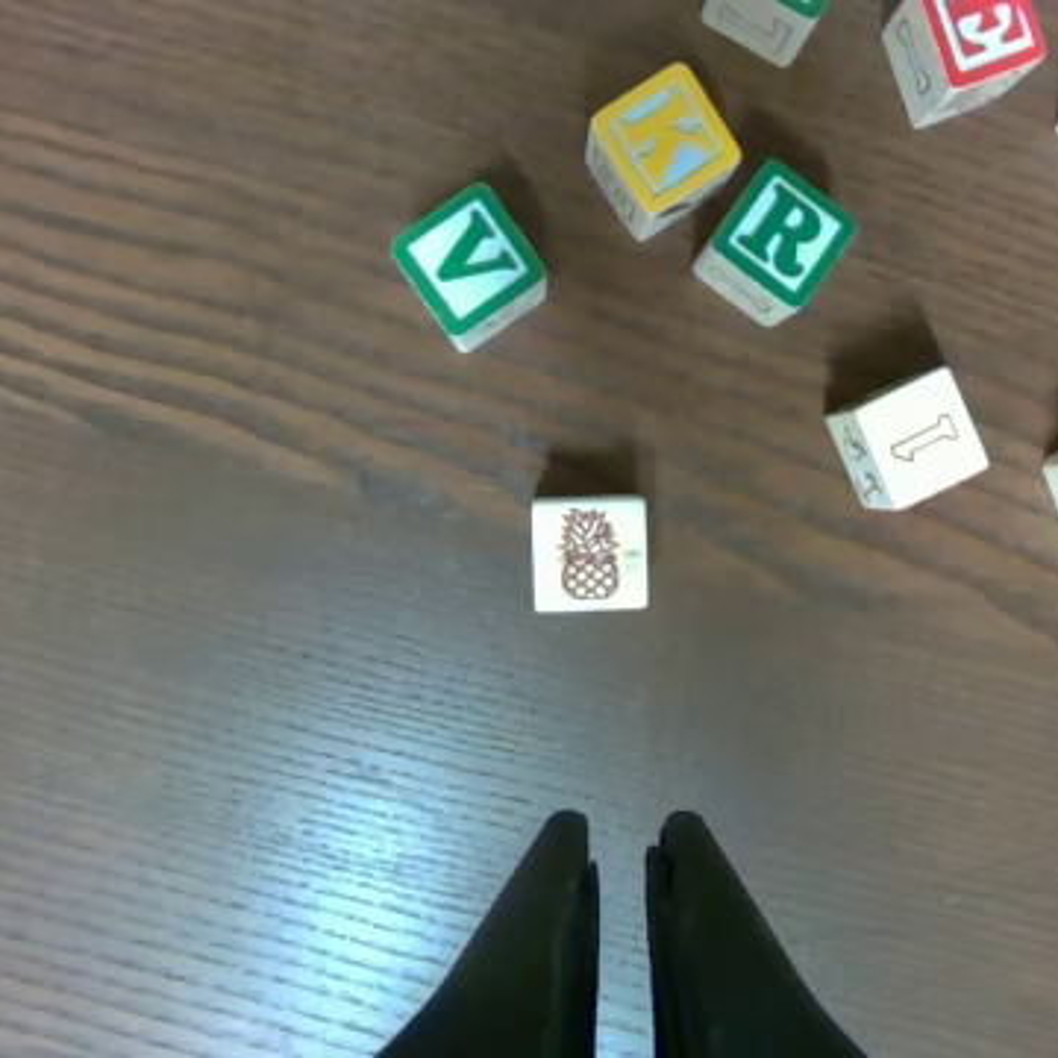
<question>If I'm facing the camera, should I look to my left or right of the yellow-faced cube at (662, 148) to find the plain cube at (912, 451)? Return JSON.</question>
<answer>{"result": "left"}</answer>
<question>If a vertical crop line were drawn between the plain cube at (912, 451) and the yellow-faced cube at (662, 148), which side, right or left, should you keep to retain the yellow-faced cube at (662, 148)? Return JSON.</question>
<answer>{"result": "left"}</answer>
